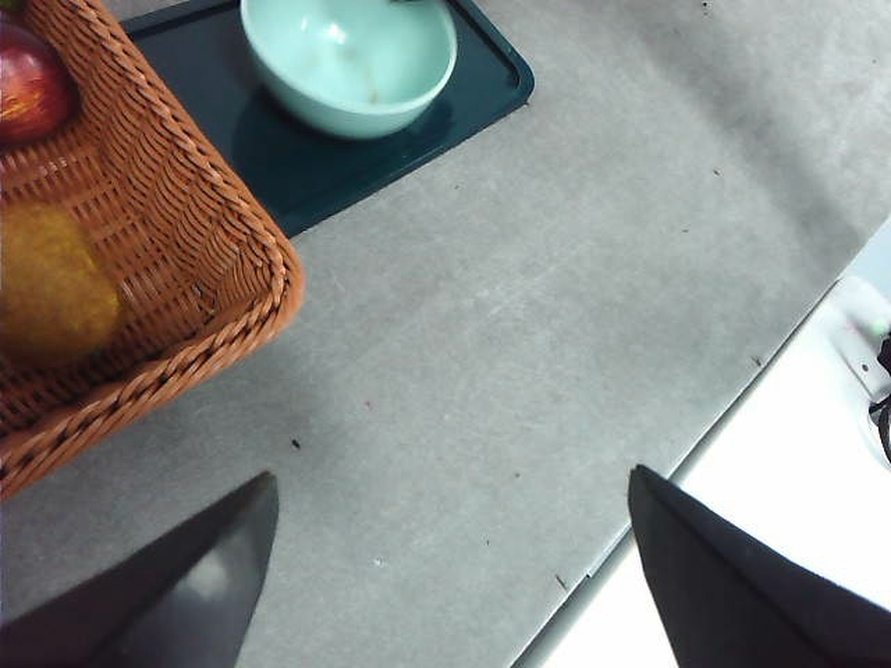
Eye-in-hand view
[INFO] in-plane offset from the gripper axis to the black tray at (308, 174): 9.0 centimeters left, 2.8 centimeters up
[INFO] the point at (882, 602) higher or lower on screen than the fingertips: lower
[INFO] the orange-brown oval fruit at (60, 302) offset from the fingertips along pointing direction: 14.3 centimeters
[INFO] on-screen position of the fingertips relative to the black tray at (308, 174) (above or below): below
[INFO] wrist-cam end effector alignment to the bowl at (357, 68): 6.7 centimeters left, 8.9 centimeters up
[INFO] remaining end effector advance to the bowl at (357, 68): 35.0 centimeters
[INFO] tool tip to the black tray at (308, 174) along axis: 28.5 centimeters
